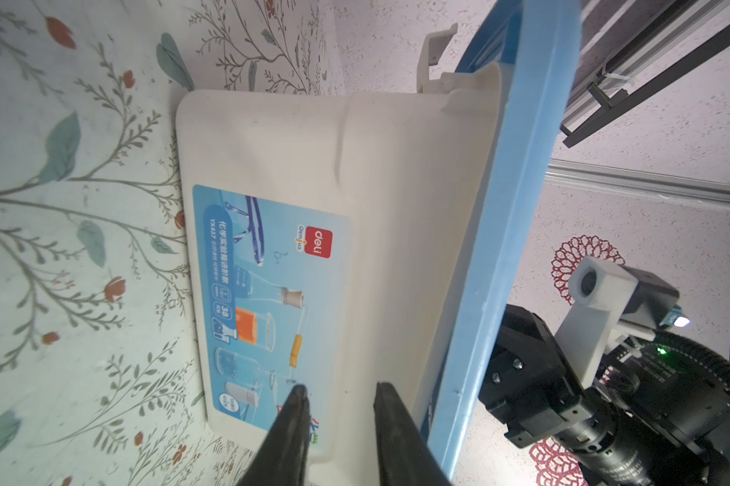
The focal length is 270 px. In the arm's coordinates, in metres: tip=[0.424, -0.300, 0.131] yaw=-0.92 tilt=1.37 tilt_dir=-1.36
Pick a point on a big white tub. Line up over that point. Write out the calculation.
Big white tub: pixel (379, 190)
Spot straight below the gripper: (35, 318)
Error right in the picture ≈ 0.083 m
Error up in the picture ≈ 0.017 m
Picture right, in the arm's axes = (cos(yaw), sin(yaw)) = (cos(-0.92), sin(-0.92)) = (0.606, -0.796)
Picture up, in the arm's axes = (-sin(yaw), cos(yaw)) = (0.796, 0.606)
Move = error right × picture right + error up × picture up = 0.083 × (0.606, -0.796) + 0.017 × (0.796, 0.606) = (0.064, -0.056) m
Target = tip + move = (0.424, -0.300) + (0.064, -0.056) = (0.488, -0.356) m
Distance to move = √(0.064² + (-0.056)²) = 0.085 m
Lined up before moving (within 0.02 m)? 0.085 ≥ 0.02, so no
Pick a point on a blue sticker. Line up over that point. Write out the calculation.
Blue sticker: pixel (270, 303)
Spot straight below the gripper: (35, 318)
Error right in the picture ≈ 0.051 m
Error up in the picture ≈ -0.055 m, after correcting for the viewing angle (in raw pixels, the point is above the landing spot)
Picture right, in the arm's axes = (cos(yaw), sin(yaw)) = (cos(-0.92), sin(-0.92)) = (0.606, -0.796)
Picture up, in the arm's axes = (-sin(yaw), cos(yaw)) = (0.796, 0.606)
Move = error right × picture right + error up × picture up = 0.051 × (0.606, -0.796) + (-0.055) × (0.796, 0.606) = (-0.013, -0.074) m
Target = tip + move = (0.424, -0.300) + (-0.013, -0.074) = (0.411, -0.374) m
Distance to move = √((-0.013)² + (-0.074)²) = 0.075 m
Lined up before moving (within 0.02 m)? 0.075 ≥ 0.02, so no
